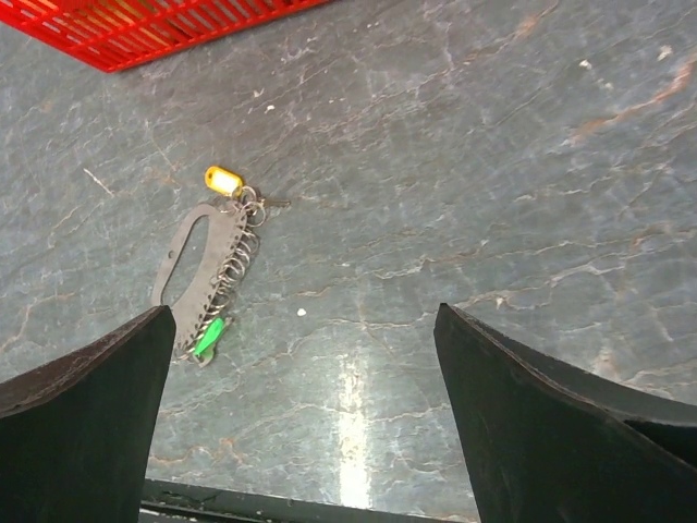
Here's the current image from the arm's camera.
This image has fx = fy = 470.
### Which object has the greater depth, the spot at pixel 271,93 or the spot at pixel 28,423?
spot at pixel 271,93

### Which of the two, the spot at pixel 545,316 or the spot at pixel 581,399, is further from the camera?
spot at pixel 545,316

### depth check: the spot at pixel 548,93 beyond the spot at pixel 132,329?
yes

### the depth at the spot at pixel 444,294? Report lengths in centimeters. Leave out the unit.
36.2

